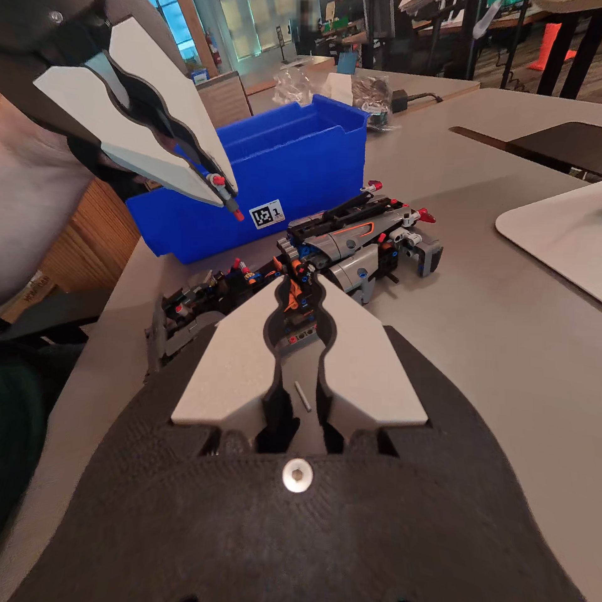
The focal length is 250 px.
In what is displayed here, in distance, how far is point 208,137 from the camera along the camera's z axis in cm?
14.5

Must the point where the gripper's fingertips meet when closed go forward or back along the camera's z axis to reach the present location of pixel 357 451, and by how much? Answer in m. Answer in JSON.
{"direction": "back", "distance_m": 0.096}

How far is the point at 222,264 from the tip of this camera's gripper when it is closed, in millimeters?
210

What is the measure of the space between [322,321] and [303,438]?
0.10m

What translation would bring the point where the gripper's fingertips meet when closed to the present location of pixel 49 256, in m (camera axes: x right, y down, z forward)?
(-0.537, -0.080, 0.385)

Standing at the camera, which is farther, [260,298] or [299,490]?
[260,298]

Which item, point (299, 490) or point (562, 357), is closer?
point (299, 490)

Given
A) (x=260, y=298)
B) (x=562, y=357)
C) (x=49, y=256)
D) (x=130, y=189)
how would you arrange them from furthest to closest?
(x=49, y=256), (x=130, y=189), (x=562, y=357), (x=260, y=298)

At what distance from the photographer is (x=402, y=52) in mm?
1939

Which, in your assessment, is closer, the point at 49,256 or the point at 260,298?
the point at 260,298

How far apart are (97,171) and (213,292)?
11.5 centimetres

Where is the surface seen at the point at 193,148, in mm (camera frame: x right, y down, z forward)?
(-64, -91, 151)

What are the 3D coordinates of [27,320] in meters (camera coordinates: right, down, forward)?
(-0.513, 0.036, 0.473)

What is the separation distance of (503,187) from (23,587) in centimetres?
42.4

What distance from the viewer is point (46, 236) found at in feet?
0.81

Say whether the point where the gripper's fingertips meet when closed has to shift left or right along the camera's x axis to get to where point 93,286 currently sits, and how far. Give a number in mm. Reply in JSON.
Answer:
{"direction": "left", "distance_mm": 501}

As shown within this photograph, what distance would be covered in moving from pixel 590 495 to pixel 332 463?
16.2 cm

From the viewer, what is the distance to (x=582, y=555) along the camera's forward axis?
0.11 meters

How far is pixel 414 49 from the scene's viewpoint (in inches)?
78.00

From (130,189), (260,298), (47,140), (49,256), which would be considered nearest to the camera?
(260,298)

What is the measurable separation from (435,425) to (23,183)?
33.1 centimetres

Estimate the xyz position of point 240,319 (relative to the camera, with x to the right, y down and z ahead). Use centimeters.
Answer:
(-2.3, 0.7, 9.7)

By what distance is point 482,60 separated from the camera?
3.52m

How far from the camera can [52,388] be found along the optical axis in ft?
0.91

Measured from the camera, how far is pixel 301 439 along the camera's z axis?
0.17 metres

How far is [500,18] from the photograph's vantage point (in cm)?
155.3

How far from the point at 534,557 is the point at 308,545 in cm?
3.9
